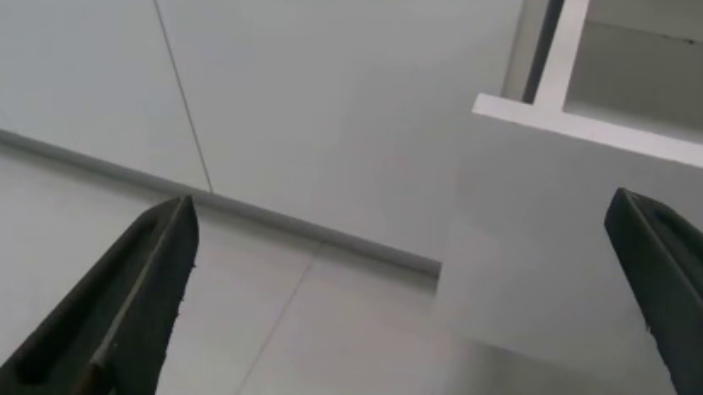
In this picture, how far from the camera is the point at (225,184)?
~77.2 centimetres.

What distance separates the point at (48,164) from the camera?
~96.9 centimetres.

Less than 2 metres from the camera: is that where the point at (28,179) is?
Yes.

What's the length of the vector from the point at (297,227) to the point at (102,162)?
~34.5 centimetres.

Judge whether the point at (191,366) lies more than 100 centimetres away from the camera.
No.

